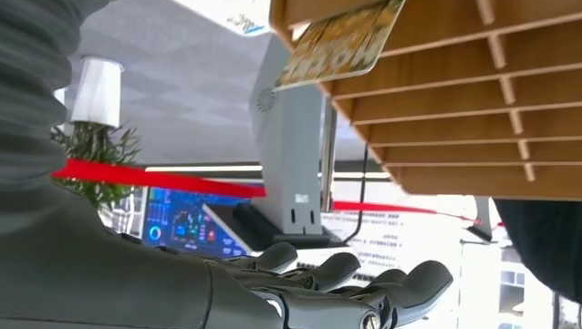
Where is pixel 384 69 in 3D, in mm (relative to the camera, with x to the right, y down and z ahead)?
(53, -53, 227)

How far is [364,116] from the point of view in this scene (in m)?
0.259

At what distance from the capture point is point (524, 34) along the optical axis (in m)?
0.175

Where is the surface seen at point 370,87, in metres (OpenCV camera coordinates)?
(0.046, -0.043, 0.229)

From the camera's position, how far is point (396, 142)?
268mm

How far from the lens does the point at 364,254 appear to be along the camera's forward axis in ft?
17.534

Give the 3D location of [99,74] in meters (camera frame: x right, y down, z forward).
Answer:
(-1.255, -0.595, 2.825)

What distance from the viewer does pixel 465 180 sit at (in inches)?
10.91

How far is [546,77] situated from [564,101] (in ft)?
0.048

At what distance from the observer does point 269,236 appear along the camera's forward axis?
4.484 feet

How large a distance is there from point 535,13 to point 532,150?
10.3 centimetres

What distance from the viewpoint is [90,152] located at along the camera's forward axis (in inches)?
111.98

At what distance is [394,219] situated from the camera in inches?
204.15

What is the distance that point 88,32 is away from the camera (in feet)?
8.032
